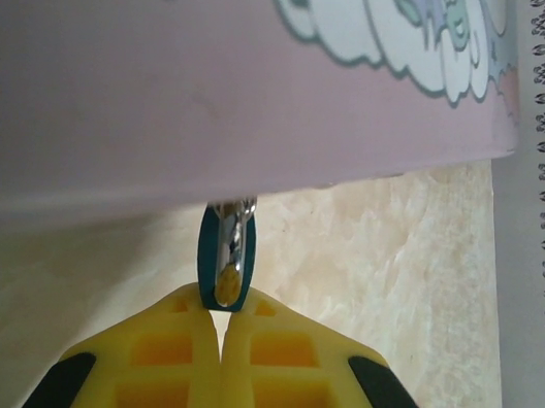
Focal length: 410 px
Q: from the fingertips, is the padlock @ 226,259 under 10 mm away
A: no
